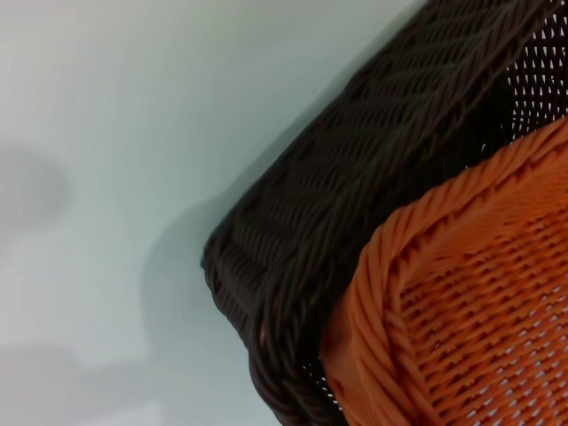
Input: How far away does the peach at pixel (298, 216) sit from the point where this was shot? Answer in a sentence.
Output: This image doesn't seem to have a peach in it.
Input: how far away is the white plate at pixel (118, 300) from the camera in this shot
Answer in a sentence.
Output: There isn't a white plate in this view.
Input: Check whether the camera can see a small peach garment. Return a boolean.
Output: false
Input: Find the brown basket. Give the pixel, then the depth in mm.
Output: (356, 214), 187mm
